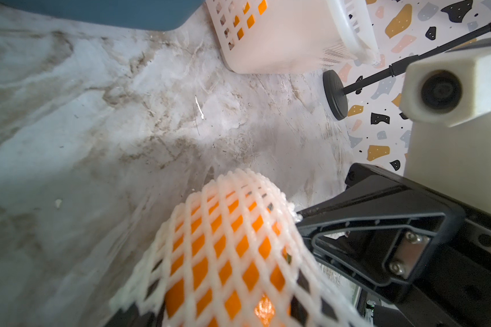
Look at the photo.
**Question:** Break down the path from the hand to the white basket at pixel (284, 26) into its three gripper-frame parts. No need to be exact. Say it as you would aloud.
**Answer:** forty millimetres to the right, one hundred five millimetres up, ninety-two millimetres forward

